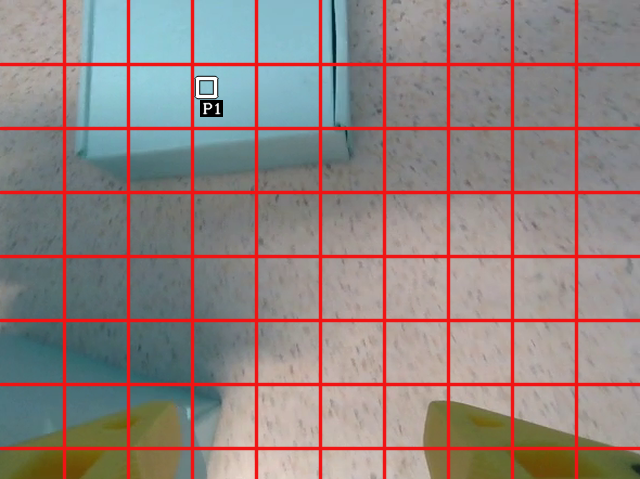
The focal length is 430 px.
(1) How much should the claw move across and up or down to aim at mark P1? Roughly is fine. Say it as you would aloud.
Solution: forty-nine millimetres left, fifty-seven millimetres up
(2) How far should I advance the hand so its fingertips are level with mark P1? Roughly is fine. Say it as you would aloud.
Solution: one hundred seventy-five millimetres
